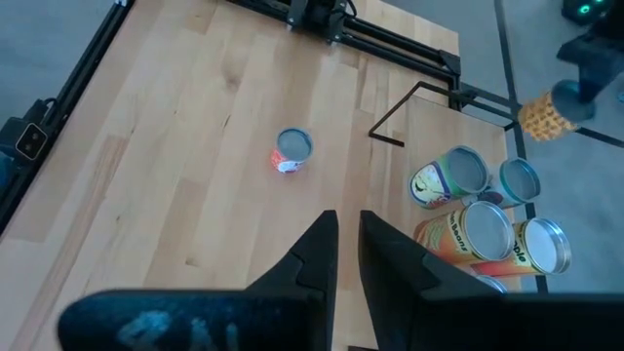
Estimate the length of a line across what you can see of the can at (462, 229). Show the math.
Actual size ≈ 6.2 cm
Edges: (460, 210), (467, 263)
Size in the image = √((467 - 460)² + (263 - 210)²) = 53 px
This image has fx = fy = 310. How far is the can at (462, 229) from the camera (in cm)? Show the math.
Depth = focal length · actual size / size in the image = 310 · 6.2 / 53 = 36.3 cm
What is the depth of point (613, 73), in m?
0.313
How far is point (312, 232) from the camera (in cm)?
8.5
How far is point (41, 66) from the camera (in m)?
1.357
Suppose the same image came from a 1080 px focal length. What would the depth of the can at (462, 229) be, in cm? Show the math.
Depth = focal length · actual size / size in the image = 1080 · 6.2 / 53 = 126.3 cm
